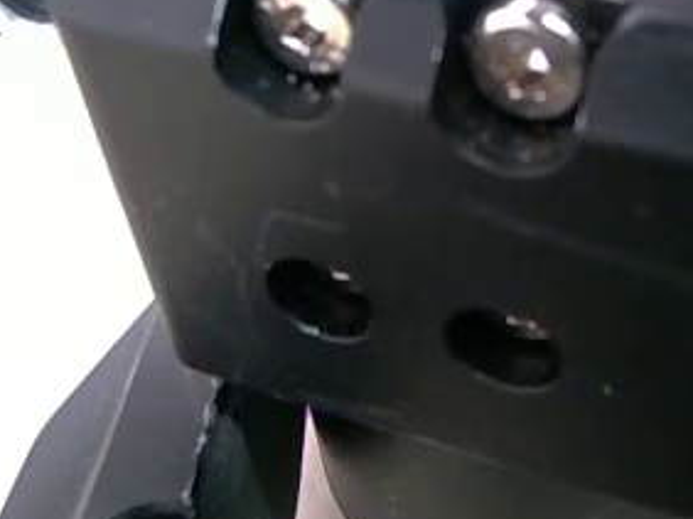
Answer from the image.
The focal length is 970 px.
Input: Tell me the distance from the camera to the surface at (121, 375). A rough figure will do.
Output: That's 3in.
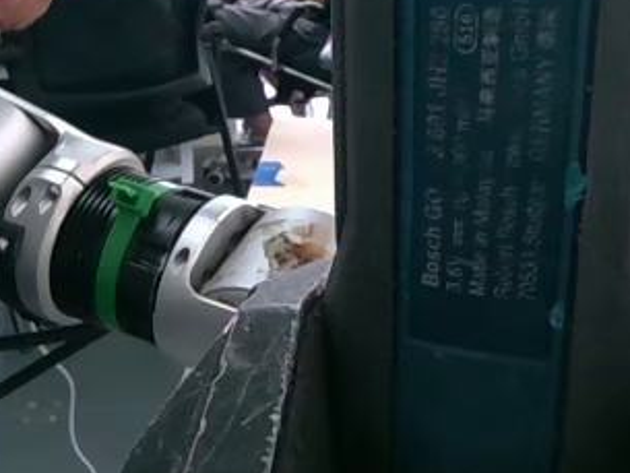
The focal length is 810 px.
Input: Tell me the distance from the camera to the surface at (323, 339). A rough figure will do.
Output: That's 3in.
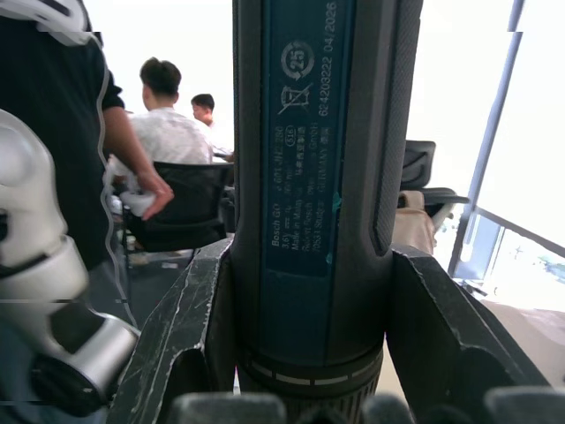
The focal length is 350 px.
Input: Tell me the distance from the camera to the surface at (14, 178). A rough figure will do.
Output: That's 9in.
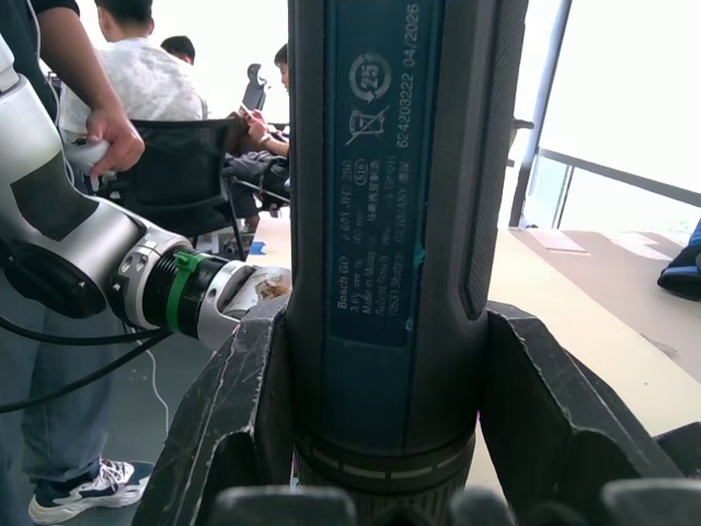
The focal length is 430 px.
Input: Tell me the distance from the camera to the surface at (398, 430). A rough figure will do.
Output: That's 3in.
